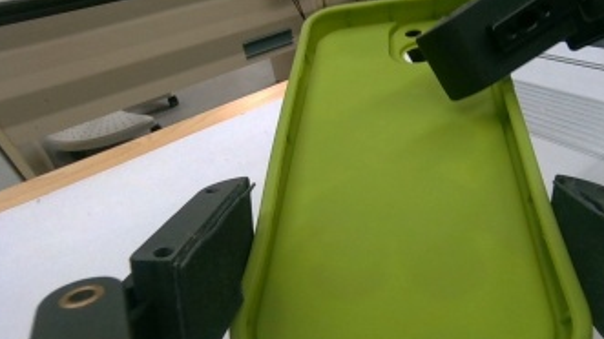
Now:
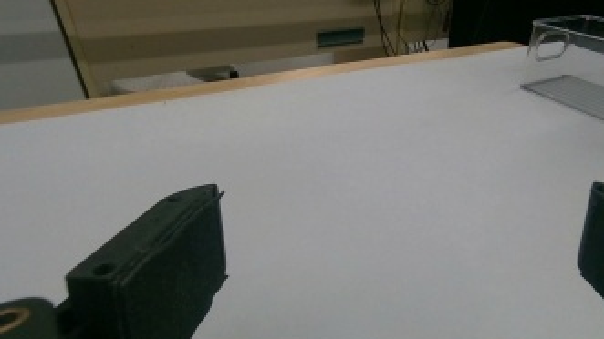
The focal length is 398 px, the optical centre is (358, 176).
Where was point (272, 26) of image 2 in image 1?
[194, 47]
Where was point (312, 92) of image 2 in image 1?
[203, 148]
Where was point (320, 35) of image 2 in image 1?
[246, 46]
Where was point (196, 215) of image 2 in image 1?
on the gripper
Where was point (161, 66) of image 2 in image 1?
[85, 113]
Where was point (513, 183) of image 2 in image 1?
hidden
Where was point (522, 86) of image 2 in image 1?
hidden
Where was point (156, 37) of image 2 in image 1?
[71, 85]
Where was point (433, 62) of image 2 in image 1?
hidden
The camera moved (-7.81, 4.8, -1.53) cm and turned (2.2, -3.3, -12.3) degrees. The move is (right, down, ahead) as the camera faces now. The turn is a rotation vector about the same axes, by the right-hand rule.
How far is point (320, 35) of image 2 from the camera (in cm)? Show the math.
Same point in image 1: (246, 46)
Lens distortion: small
With the camera's turn undone = (246, 46) rotated by (-2.2, 3.3, 12.3) degrees = (299, 46)
Disparity in x = 299 - 320 = -21 px
Pixels from centre = 299 - 358 = -59 px
Depth = (focal length · move right - pixels from centre · move ahead) / disparity = (398 · (-7.81) - (-59) · (-1.53)) / (-21) = (-3108.38 - 90.27) / (-21) = -3198.65 / (-21) = 152.3 cm
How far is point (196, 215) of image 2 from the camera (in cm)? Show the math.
Same point in image 1: it moves with the camera, so can't triangulate
Depth ≈ 7.9 cm
